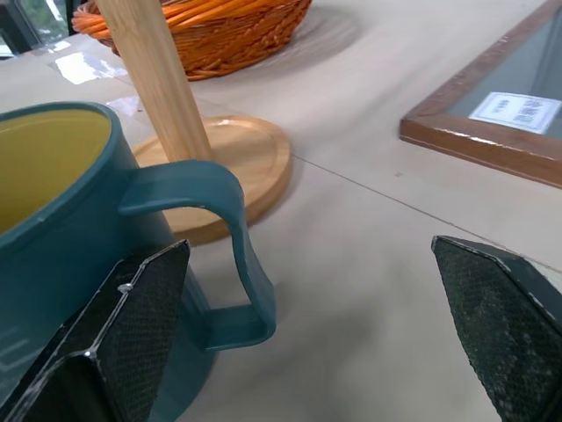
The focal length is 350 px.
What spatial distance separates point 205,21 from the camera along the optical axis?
0.277m

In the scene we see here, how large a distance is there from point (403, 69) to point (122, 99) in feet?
0.881

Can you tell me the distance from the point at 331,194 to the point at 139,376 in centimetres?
13.8

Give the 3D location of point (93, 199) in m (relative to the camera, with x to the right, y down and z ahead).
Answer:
(-0.039, -0.002, 0.073)

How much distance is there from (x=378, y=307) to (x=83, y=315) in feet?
0.332

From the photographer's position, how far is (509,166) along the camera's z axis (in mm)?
176

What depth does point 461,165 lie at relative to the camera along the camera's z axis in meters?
0.185

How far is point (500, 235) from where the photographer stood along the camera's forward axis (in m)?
0.146

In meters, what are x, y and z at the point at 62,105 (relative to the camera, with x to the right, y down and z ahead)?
(-0.062, -0.030, 0.099)

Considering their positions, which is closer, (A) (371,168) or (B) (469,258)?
(B) (469,258)

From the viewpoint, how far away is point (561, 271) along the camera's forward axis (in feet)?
0.423

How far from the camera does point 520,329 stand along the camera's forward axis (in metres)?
0.065

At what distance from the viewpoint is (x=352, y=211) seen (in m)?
0.173

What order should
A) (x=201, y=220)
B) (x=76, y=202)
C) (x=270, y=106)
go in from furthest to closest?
(x=270, y=106), (x=201, y=220), (x=76, y=202)

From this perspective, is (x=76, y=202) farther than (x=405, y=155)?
No

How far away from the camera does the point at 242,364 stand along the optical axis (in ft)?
0.405

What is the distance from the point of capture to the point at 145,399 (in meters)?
0.068

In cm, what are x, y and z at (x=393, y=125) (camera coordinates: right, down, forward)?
(7.6, -5.5, 22.2)

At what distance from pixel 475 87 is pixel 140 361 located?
0.805 ft

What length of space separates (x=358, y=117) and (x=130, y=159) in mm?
184

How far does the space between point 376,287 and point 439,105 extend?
5.41 inches

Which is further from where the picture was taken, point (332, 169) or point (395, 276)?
point (332, 169)

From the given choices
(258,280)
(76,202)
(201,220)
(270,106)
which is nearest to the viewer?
(76,202)
